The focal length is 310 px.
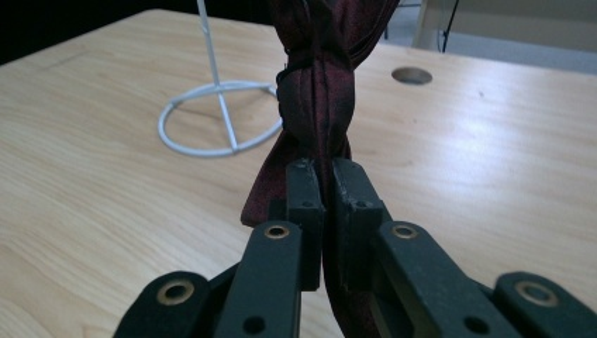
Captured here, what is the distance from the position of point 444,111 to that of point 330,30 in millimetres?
260

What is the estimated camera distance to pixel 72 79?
41.0 centimetres

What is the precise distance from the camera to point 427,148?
10.95 inches

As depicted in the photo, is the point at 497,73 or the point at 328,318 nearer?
the point at 328,318

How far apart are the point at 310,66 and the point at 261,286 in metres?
0.080

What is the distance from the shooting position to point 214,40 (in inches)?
19.29

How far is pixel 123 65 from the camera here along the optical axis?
435 mm

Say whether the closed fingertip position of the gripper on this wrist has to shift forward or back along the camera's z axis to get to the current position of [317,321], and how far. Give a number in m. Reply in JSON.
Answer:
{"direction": "forward", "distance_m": 0.063}

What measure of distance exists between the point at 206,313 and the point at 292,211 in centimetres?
3.1

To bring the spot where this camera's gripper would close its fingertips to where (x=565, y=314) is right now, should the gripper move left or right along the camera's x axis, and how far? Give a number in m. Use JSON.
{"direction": "right", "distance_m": 0.036}

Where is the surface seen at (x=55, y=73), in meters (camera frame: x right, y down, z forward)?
(-0.340, -0.133, 0.427)

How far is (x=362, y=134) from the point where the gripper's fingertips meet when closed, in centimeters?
19.6

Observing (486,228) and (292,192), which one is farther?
(486,228)

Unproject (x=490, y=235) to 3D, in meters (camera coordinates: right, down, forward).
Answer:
(0.133, 0.047, 0.210)

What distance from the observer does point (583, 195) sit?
233mm

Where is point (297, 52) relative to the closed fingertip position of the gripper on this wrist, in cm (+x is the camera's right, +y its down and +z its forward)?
(-0.9, -4.9, 0.1)

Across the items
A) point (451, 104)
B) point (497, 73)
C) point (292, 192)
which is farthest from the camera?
point (497, 73)

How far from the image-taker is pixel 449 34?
132.2cm

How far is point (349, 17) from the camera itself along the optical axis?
0.115 m

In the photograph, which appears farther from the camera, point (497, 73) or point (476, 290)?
point (497, 73)

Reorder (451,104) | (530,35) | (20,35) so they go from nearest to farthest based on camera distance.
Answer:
1. (451,104)
2. (20,35)
3. (530,35)

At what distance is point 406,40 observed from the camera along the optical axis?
80.19 inches

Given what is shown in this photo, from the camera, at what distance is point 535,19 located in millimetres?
1164

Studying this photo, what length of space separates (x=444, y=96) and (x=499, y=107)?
2.18 inches

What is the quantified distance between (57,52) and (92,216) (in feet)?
1.309

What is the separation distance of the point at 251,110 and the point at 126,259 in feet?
0.628

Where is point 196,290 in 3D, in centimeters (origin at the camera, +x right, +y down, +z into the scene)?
(-1.9, 2.3, 5.8)
